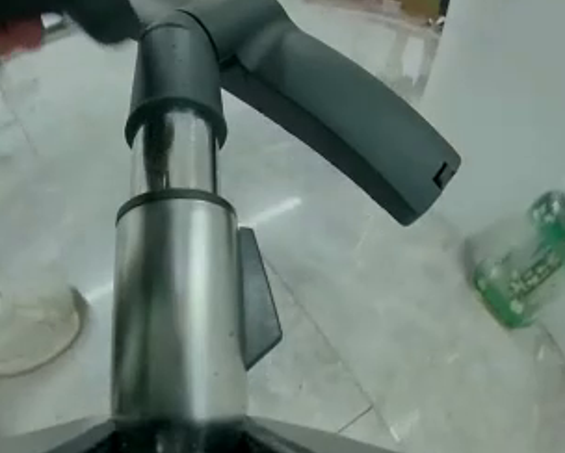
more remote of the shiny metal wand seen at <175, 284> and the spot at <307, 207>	the spot at <307, 207>
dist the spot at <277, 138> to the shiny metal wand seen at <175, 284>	48.6 centimeters
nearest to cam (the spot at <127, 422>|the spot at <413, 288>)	the spot at <127, 422>
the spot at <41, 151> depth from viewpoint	48.0 centimeters
